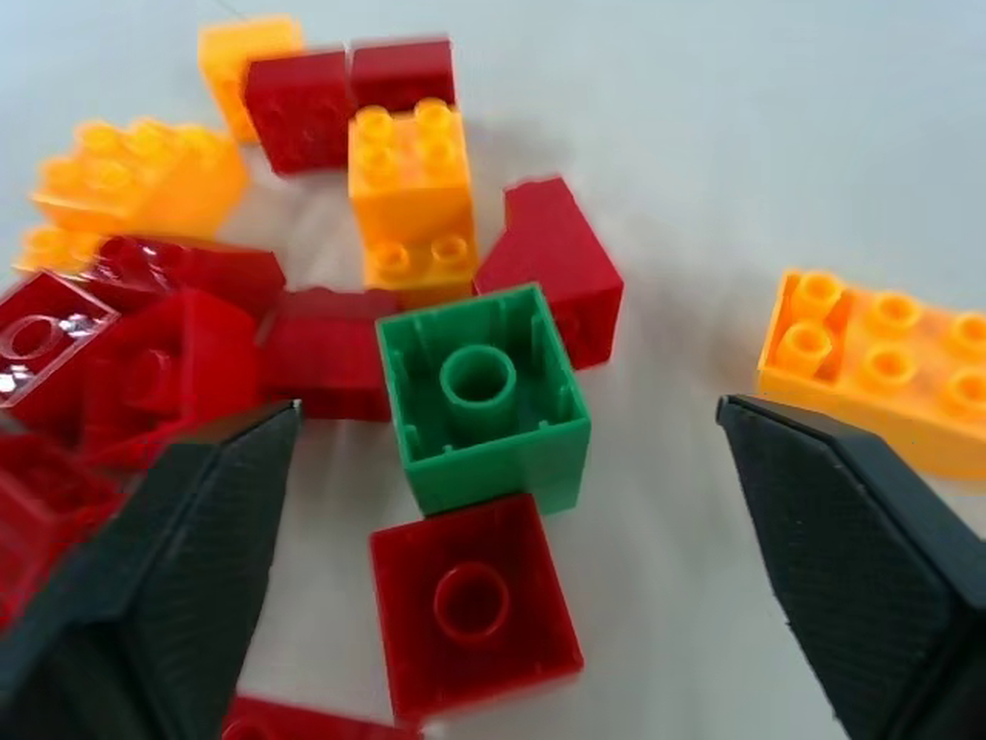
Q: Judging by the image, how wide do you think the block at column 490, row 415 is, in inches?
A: 1.3 inches
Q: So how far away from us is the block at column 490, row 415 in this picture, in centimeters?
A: 10.9 centimeters
